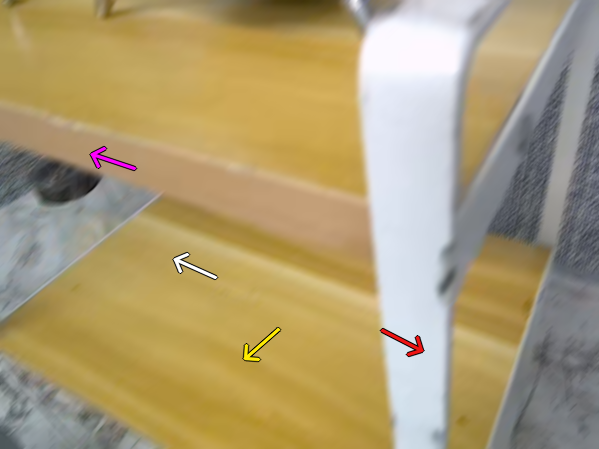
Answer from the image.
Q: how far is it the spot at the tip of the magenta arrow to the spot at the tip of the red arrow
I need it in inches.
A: 3.0
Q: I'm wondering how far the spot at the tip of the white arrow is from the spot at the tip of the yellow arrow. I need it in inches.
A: 3.9
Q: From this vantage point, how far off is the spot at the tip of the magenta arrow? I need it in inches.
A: 4.3
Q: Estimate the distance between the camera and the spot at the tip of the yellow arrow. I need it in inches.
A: 11.1
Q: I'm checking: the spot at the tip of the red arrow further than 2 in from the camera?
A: yes
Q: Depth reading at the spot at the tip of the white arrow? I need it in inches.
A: 13.8
